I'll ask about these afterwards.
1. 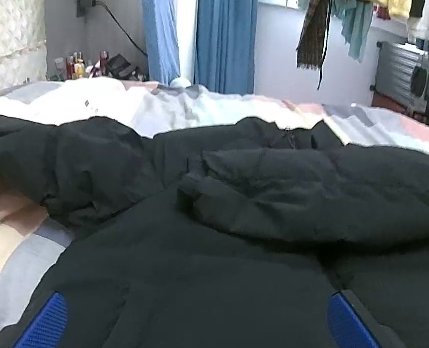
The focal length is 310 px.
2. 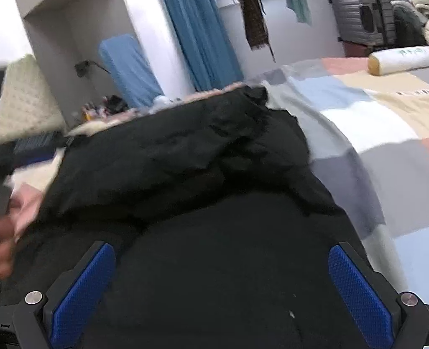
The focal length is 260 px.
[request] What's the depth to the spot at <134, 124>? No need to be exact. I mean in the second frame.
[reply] About 39 cm.
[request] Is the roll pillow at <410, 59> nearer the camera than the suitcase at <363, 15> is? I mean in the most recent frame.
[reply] Yes.
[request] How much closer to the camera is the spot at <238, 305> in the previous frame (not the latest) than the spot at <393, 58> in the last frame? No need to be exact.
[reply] 32 cm.
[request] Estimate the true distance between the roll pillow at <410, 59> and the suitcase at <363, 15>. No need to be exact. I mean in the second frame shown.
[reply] About 104 cm.
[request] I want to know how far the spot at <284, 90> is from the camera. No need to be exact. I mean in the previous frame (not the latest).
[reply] About 218 cm.
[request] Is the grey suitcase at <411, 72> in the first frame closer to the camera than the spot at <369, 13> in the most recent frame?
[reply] No.
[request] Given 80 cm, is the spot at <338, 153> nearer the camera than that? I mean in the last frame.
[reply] Yes.
